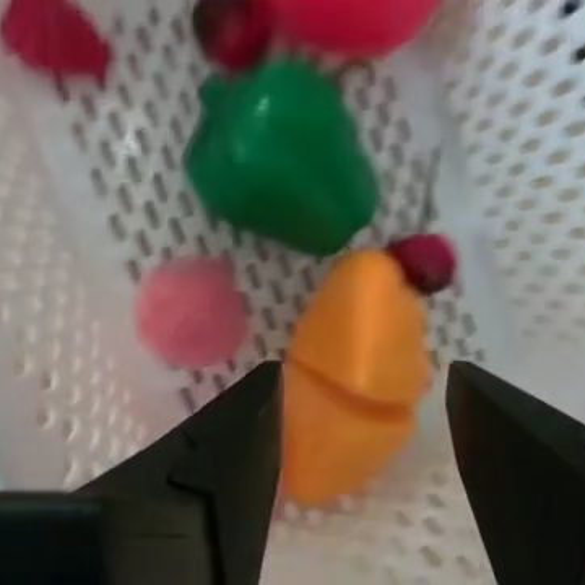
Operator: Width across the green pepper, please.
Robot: Best guess: 4.5 centimeters.
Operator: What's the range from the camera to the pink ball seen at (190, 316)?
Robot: Somewhere near 14.8 centimeters.
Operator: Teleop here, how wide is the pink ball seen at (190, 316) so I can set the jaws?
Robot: roughly 3.0 centimeters
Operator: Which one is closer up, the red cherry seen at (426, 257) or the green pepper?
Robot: The nearer one is the green pepper.
